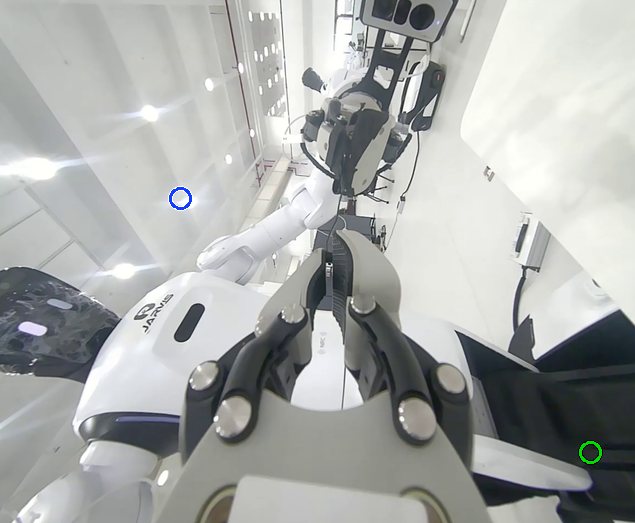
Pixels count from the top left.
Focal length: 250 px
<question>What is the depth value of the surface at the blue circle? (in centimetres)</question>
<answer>About 512.5 cm</answer>
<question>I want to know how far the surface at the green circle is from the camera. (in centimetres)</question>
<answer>About 47.0 cm</answer>
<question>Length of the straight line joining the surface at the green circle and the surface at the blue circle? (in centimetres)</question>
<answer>About 600.7 cm</answer>
